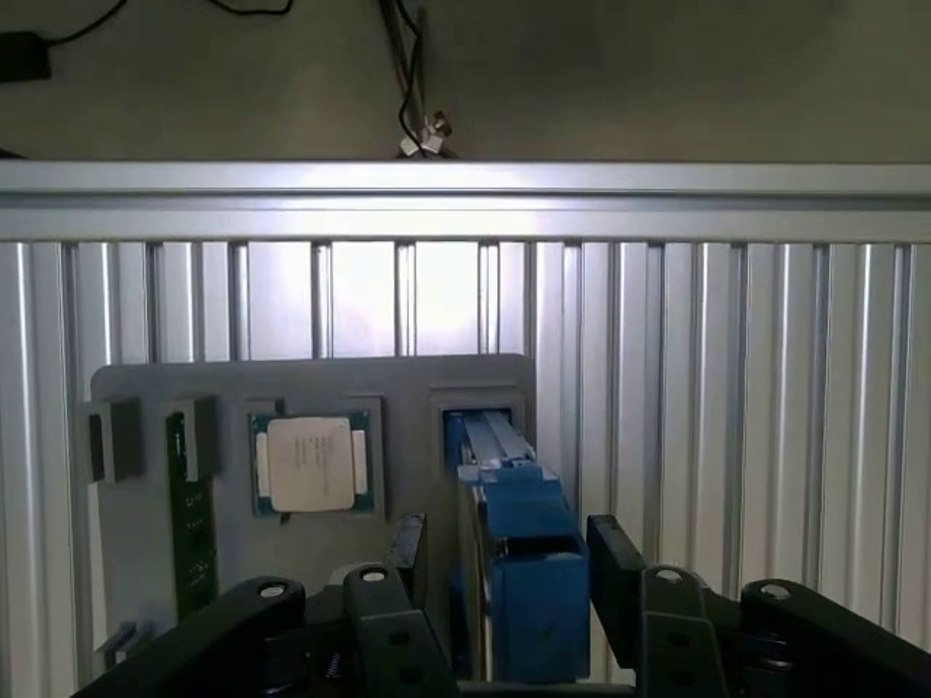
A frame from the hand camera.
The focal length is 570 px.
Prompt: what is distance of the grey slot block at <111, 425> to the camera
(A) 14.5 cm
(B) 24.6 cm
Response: (B)

